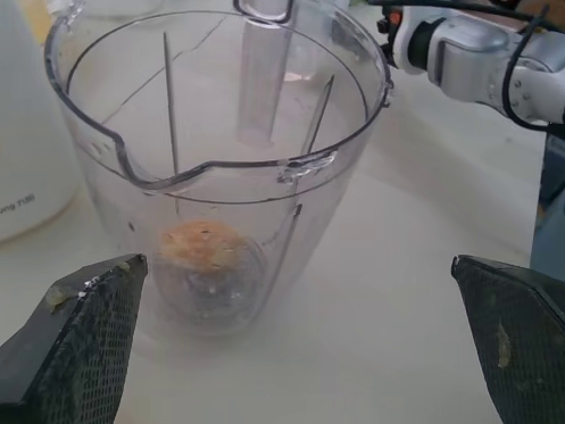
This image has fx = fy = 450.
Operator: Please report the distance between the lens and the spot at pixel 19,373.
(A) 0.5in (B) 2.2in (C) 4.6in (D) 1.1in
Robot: B
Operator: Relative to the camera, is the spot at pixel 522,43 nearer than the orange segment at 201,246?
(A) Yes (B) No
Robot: B
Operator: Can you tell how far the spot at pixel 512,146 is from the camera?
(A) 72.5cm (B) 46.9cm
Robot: B
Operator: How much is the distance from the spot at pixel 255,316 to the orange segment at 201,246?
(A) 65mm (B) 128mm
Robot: B
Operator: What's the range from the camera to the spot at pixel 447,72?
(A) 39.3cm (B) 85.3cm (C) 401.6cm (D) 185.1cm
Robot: A
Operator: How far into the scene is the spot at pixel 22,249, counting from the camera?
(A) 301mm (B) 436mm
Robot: A
